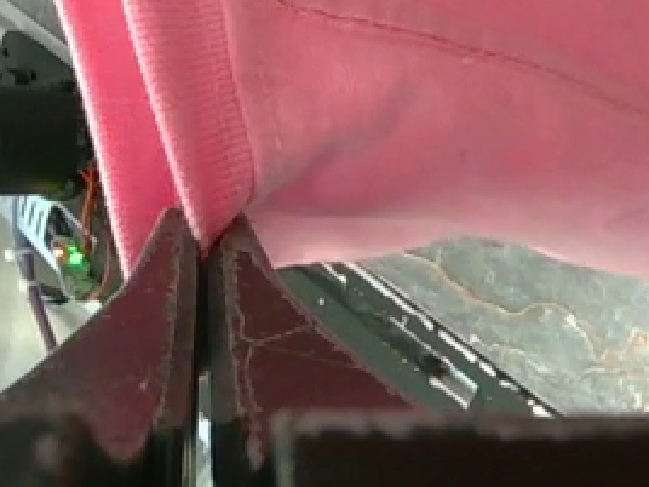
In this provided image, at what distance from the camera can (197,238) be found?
13.2 centimetres

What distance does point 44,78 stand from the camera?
0.550 metres

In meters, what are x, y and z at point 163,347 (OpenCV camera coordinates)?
(-0.016, 0.010, 0.093)

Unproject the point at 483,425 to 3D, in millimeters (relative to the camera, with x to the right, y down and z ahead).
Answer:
(6, 6, 36)

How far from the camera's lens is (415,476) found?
3.4cm

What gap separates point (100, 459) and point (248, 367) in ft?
0.161

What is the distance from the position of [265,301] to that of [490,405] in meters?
0.266

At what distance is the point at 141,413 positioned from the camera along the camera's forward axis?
0.077 m

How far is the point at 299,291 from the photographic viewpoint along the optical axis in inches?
16.62

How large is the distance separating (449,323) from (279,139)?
0.766 ft

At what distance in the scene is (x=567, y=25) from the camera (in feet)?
0.594

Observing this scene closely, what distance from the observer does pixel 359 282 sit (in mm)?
398

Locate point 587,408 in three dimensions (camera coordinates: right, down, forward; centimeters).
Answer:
(8.6, 5.4, 33.4)

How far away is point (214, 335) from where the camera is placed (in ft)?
0.340

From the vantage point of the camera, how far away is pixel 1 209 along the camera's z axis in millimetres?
608
